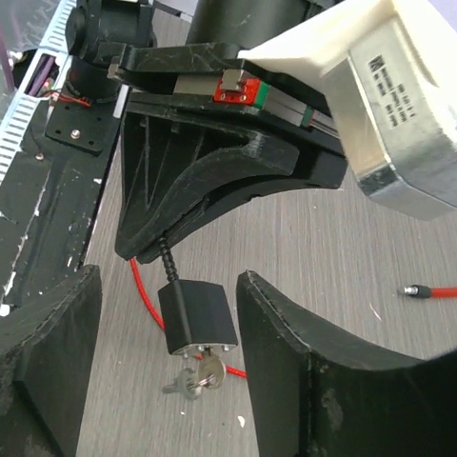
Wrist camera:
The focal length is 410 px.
Which way is the key @ [211, 370] from the fingertips, left or right, and how far? Roughly is fine. Reply in plain English.
Answer: The left/right gap between the gripper fingers and the key @ [211, 370] measures 2 cm to the right.
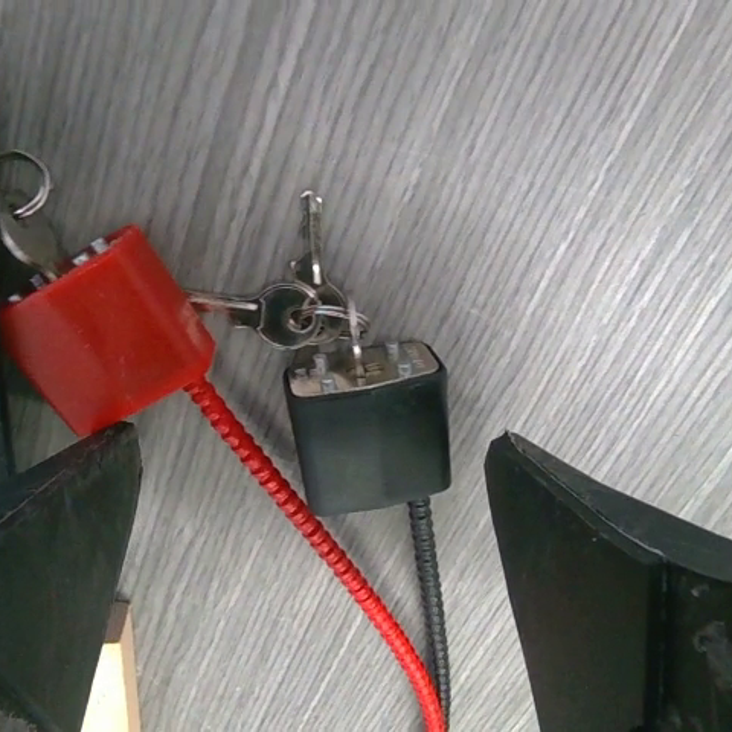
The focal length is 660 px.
Which way is the key @ [270, 311] from the fingertips, left or right, and how far? Roughly is fine. Reply in plain English.
Answer: The left/right gap between the gripper fingers and the key @ [270, 311] measures 1 cm to the left.
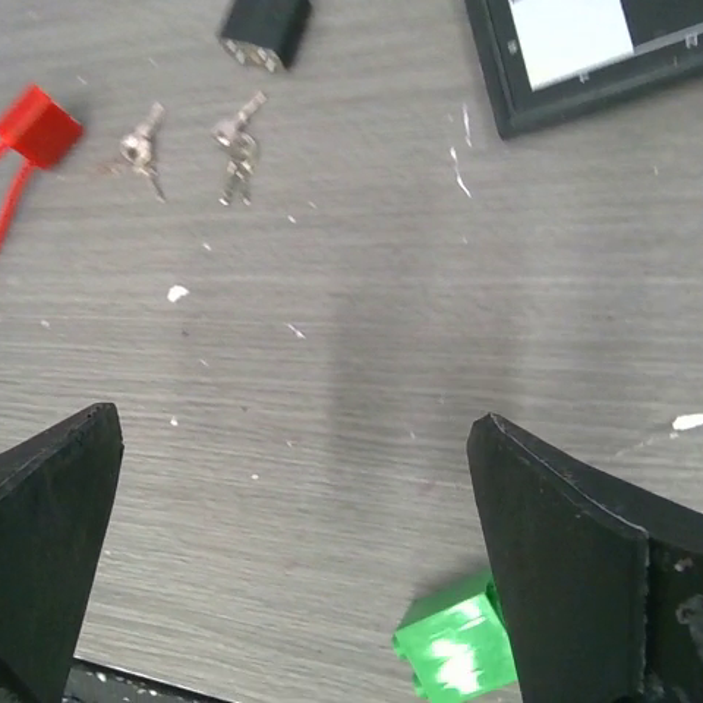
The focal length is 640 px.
Which way is the green block from the fingertips, left or right, and how far? Roughly is fine. Reply in plain English.
Answer: The left/right gap between the gripper fingers and the green block measures 6 cm to the right.
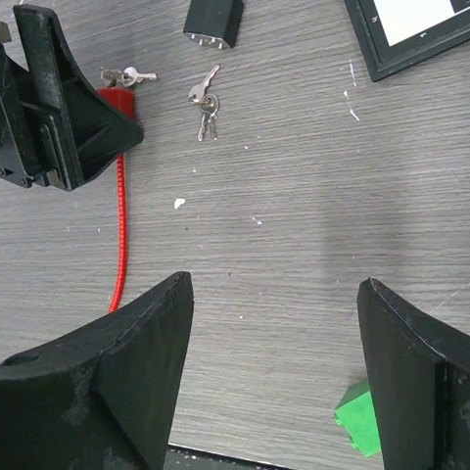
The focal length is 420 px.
Which way is the key @ [210, 105] from the fingertips, left or right, and how far? Roughly is fine. Reply in plain English.
Answer: The left/right gap between the gripper fingers and the key @ [210, 105] measures 5 cm to the left.
